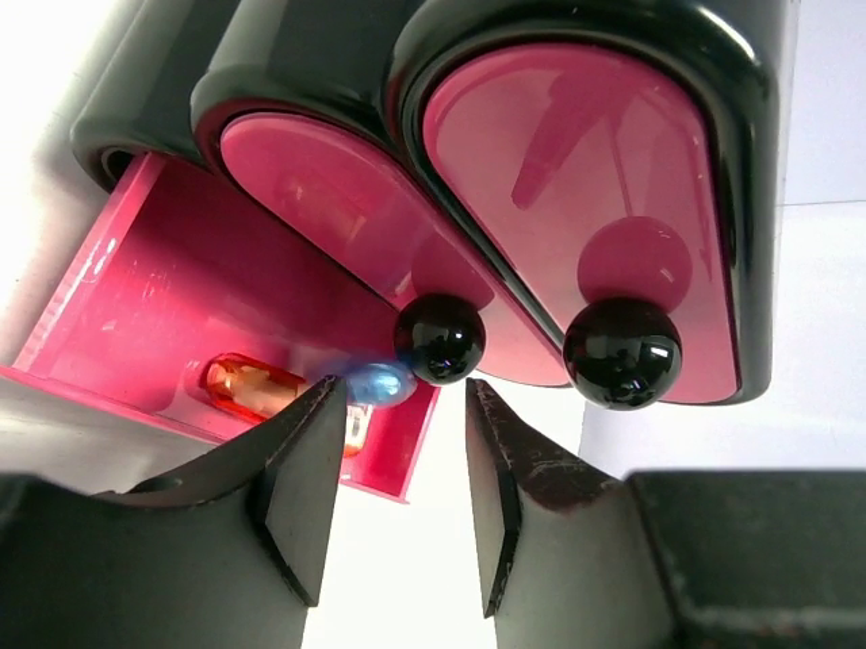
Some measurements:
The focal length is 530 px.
<question>How much is the width of the black knob @ (620, 350) in cm?</question>
<answer>3.0 cm</answer>
<question>How far away from the viewer does the black knob @ (620, 350) sit in cm?</question>
<answer>13.6 cm</answer>
